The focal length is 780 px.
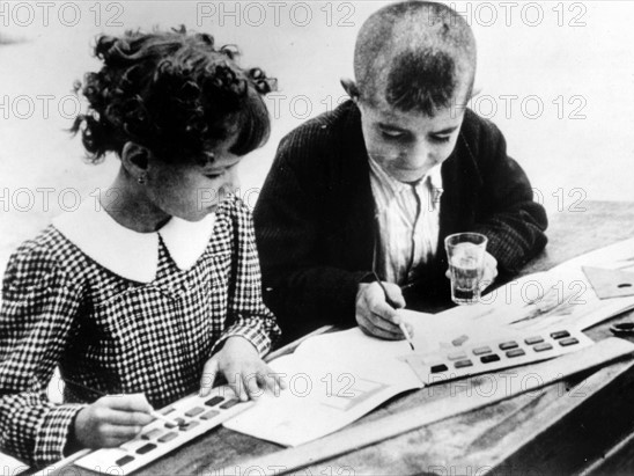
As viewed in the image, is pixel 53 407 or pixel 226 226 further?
pixel 226 226

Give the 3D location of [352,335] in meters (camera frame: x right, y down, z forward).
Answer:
(0.04, 0.12, 0.95)

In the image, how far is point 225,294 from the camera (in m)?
0.98

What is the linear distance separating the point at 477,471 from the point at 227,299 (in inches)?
16.4

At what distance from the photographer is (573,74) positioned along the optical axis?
1.08 metres

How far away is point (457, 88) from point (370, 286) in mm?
279

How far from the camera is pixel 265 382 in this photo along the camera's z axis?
0.85m

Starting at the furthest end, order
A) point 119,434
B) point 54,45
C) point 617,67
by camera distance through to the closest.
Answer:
point 617,67 → point 54,45 → point 119,434

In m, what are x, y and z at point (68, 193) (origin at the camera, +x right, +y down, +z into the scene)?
(-0.29, -0.05, 0.90)

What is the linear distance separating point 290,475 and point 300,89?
0.50m

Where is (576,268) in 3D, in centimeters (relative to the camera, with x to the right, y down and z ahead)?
(36, 4, 108)

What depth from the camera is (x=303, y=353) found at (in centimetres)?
91

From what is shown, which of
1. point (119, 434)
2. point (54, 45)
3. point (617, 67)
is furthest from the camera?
point (617, 67)

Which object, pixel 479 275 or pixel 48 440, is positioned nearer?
pixel 48 440

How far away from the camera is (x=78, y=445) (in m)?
0.77

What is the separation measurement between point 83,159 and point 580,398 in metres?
0.60

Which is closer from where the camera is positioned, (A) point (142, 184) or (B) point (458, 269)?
(A) point (142, 184)

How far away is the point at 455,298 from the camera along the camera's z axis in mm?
1026

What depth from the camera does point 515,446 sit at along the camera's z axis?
2.33 feet

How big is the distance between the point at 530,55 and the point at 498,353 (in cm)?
43

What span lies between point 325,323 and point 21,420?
0.39 meters

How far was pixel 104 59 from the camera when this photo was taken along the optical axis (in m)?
0.86

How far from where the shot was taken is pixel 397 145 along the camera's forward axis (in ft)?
3.38
